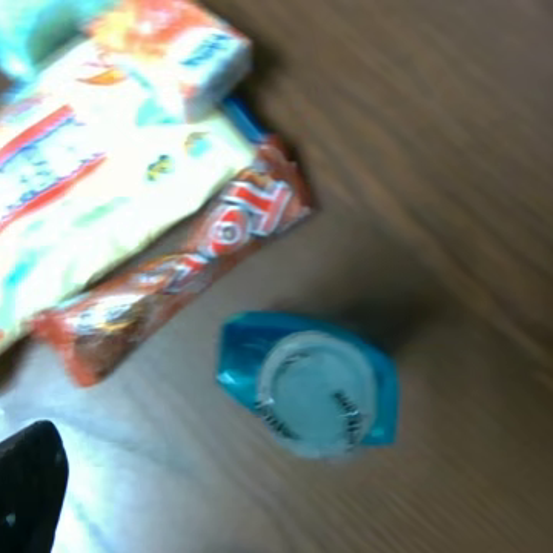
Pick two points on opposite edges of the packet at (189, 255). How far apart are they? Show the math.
Physical span ≈ 17.0 cm
Edges: (58, 356), (298, 173)
Span in pixels = √((298 - 58)² + (356 - 173)²) = 302 px
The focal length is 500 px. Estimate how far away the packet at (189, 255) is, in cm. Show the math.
Depth = focal length × physical span / span in pixels = 500 × 17.0 / 302 = 28.1 cm
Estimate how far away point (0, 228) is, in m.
0.257
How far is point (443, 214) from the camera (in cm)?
30.8
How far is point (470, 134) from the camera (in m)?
0.315
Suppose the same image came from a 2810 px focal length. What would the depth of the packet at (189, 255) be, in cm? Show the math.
Depth = focal length × physical span / span in pixels = 2810 × 17.0 / 302 = 158.2 cm
